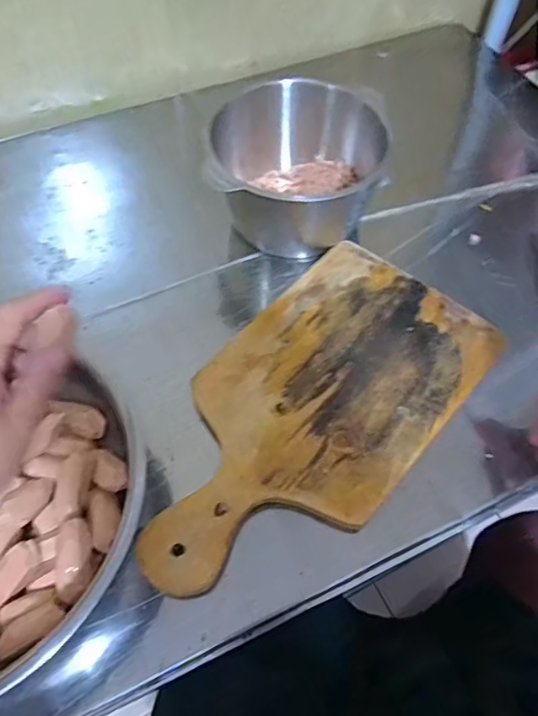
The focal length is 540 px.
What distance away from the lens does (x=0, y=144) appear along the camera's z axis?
634 mm

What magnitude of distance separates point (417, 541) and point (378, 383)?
5.03 inches

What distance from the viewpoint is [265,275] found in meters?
0.60

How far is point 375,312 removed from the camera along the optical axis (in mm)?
497

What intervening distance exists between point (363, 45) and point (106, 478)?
26.63 inches

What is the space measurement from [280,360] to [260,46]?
0.46m

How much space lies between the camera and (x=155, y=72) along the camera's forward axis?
66.9cm

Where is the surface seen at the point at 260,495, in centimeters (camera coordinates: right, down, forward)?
(-0.7, 10.3, 40.4)

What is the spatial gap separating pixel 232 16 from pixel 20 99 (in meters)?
0.27

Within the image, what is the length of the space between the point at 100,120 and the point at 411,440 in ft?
1.82

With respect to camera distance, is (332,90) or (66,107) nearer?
(332,90)

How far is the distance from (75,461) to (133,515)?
7.8 cm

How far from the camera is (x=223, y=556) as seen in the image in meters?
0.39

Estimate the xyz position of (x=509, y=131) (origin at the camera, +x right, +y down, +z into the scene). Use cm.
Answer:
(35.0, -32.9, 78.8)

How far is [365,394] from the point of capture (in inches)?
17.66

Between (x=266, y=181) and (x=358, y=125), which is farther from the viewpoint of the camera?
(x=266, y=181)

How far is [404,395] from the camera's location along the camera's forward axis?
45.0 cm

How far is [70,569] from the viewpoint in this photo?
350 millimetres

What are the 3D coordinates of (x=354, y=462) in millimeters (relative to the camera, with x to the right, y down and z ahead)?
(67, 82, 421)

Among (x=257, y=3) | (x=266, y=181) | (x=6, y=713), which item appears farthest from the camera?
(x=257, y=3)

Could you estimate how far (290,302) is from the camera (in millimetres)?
507

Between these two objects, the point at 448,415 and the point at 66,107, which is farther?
the point at 66,107

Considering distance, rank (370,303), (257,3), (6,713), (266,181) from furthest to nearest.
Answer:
(257,3) → (266,181) → (370,303) → (6,713)
